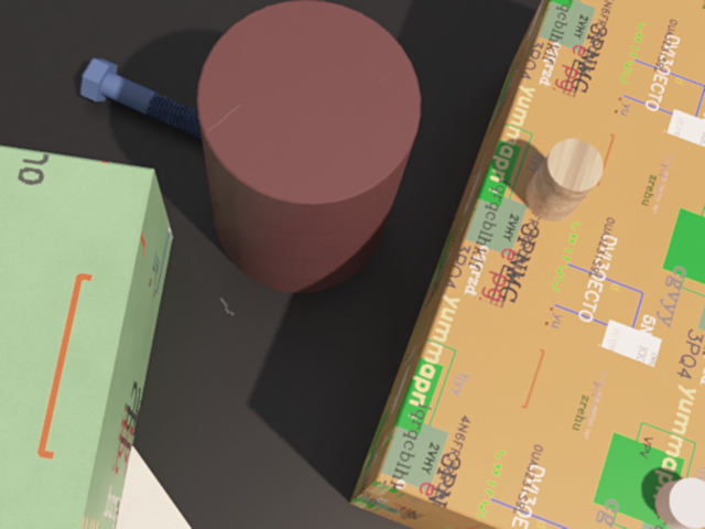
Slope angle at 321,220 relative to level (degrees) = 90
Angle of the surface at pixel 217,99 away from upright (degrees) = 90
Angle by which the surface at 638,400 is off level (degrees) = 0
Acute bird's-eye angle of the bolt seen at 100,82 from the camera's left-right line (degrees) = 24
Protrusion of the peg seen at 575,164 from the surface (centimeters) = 2
